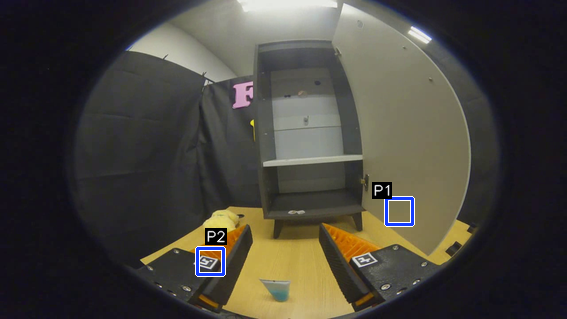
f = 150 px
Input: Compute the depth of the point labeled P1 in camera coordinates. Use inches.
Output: 9.2
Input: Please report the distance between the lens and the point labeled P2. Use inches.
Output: 2.5
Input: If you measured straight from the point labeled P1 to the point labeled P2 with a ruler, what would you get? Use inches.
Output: 13.5
